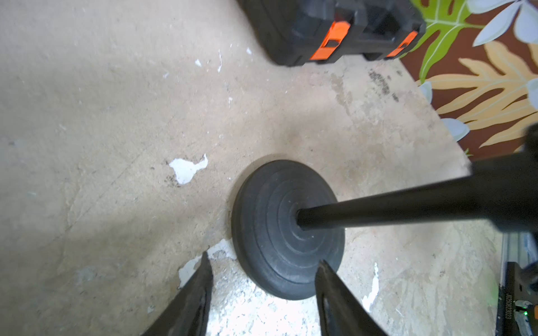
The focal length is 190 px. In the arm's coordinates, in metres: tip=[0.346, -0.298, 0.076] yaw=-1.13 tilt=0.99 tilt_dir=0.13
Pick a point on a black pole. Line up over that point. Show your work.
Black pole: at (407, 204)
Where the gripper would land: (234, 268)
Error right in the picture ≈ 0.046 m
Error up in the picture ≈ 0.026 m
Picture right, in the arm's axes = (cos(yaw), sin(yaw)) = (cos(-1.13), sin(-1.13)) = (0.427, -0.904)
Picture up, in the arm's axes = (-sin(yaw), cos(yaw)) = (0.904, 0.427)
Move = error right * picture right + error up * picture up = 0.046 * (0.427, -0.904) + 0.026 * (0.904, 0.427) = (0.043, -0.030) m
New position = tip + move = (0.346, -0.298) + (0.043, -0.030) = (0.389, -0.328) m
Length of the move = sqrt(0.043^2 + (-0.030)^2) = 0.052 m
Lined up to begin with (within 0.02 m)? 0.052 >= 0.02, so no
